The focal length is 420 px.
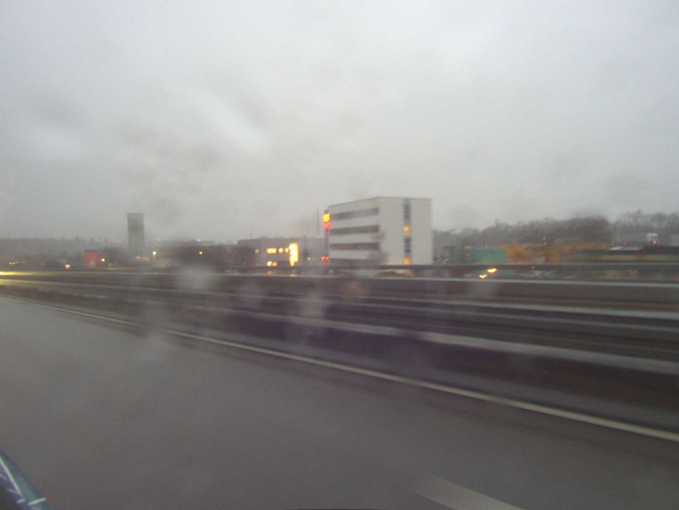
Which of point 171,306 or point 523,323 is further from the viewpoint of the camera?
point 171,306

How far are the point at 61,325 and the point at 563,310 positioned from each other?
423 inches

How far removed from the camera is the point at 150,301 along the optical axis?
37.9 feet

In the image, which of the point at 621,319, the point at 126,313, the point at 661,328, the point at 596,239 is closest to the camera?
the point at 661,328

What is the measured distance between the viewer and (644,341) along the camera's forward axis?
14.1ft

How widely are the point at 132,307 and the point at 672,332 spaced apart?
13.3 metres

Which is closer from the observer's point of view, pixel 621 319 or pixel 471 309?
pixel 621 319

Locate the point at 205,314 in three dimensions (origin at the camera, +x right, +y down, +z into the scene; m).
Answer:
(-3.40, 1.47, 10.72)

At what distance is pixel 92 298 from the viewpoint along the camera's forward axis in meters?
15.5

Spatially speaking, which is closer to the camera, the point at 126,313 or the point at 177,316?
the point at 177,316

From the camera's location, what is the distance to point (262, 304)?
8428mm

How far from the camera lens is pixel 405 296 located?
661 centimetres

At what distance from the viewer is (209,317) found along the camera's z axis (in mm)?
10298

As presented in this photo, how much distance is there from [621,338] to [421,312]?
2353mm

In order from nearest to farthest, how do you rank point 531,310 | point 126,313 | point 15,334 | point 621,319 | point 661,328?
point 661,328 → point 621,319 → point 531,310 → point 15,334 → point 126,313

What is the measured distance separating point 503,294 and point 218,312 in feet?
23.1

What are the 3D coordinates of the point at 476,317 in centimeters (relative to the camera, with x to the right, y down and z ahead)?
(180, 79, 557)

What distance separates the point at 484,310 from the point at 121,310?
34.8 ft

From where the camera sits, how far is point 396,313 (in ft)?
20.7

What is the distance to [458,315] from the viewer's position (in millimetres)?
5753

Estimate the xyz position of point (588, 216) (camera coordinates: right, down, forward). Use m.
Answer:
(27.52, -4.15, 46.79)

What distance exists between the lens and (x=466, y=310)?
20.9 feet

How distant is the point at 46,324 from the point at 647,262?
16.1 metres
